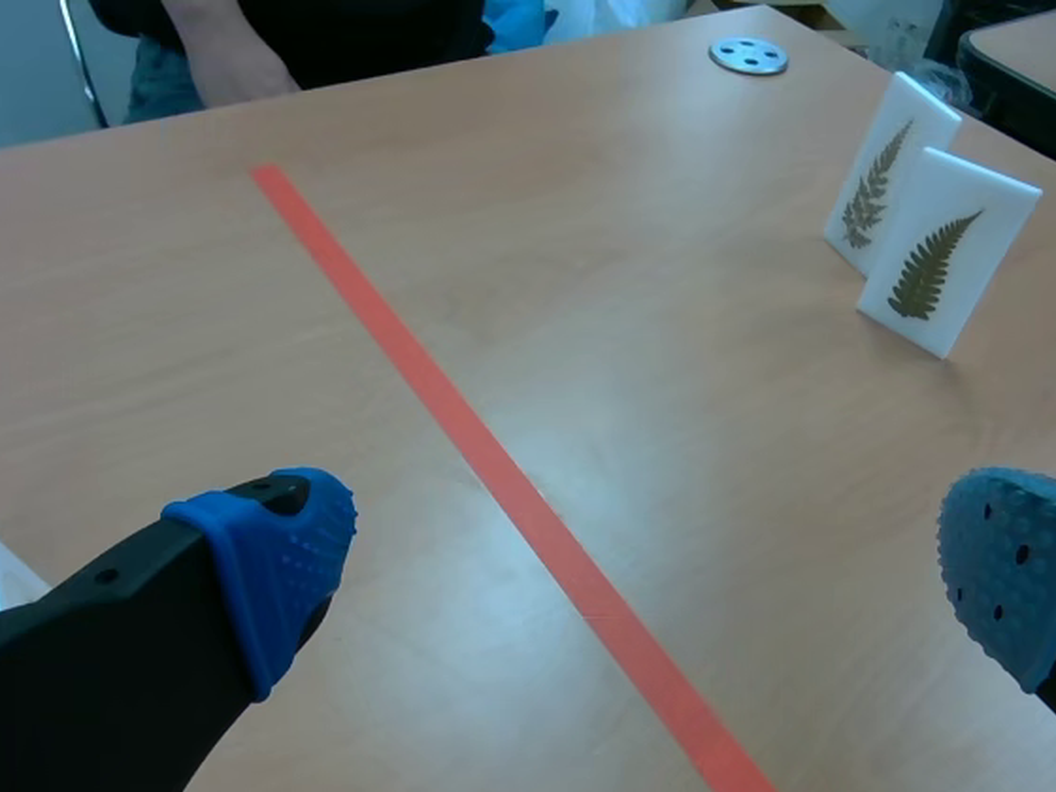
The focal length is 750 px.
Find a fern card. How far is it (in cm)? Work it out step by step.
Pixel: (962, 212)
Opposite edges: (896, 329), (983, 168)
Span in pixels = sqrt((983 - 896)^2 + (329 - 168)^2) = 183 px
Actual span ≈ 9.8 cm
Depth = focal length * actual span / span in pixels = 750 * 9.8 / 183 = 40.2 cm
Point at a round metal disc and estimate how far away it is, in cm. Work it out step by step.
Pixel: (743, 55)
Opposite edges: (709, 49), (787, 62)
Span in pixels = sqrt((787 - 709)^2 + (62 - 49)^2) = 79 px
Actual span ≈ 6.8 cm
Depth = focal length * actual span / span in pixels = 750 * 6.8 / 79 = 64.6 cm
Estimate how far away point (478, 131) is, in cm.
52.6
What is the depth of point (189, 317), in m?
0.394
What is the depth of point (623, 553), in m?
0.334
